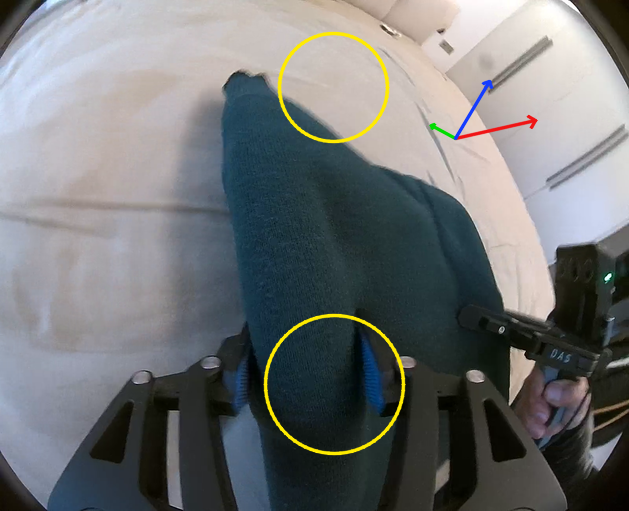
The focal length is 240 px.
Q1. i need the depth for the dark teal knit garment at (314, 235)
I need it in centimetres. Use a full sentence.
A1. The dark teal knit garment at (314, 235) appears at a camera distance of 10.1cm.

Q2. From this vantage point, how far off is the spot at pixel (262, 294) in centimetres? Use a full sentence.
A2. The camera sees the spot at pixel (262, 294) at a depth of 9.0cm.

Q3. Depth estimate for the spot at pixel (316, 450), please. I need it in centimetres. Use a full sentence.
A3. The camera sees the spot at pixel (316, 450) at a depth of 7.7cm.

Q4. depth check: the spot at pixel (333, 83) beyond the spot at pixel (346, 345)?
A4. Yes.

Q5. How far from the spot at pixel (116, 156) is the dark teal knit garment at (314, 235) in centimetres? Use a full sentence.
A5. In the real scene, the dark teal knit garment at (314, 235) and the spot at pixel (116, 156) are separated by 14.3cm, point to point.

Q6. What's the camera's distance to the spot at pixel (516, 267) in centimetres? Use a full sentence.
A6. From where the picture was taken, the spot at pixel (516, 267) is about 36.3cm away.

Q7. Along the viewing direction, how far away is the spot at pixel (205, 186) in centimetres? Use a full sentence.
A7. The range from the camera to the spot at pixel (205, 186) is 13.9cm.

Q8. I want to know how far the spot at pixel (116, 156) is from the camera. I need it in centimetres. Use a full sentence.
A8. The picture puts the spot at pixel (116, 156) at a depth of 11.3cm.

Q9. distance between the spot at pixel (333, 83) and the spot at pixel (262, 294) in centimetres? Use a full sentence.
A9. Going straight from the spot at pixel (333, 83) to the spot at pixel (262, 294) covers 29.0cm.

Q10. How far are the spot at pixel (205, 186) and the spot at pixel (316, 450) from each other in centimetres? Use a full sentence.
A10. A string stretched from the spot at pixel (205, 186) to the spot at pixel (316, 450) would measure 15.7cm.

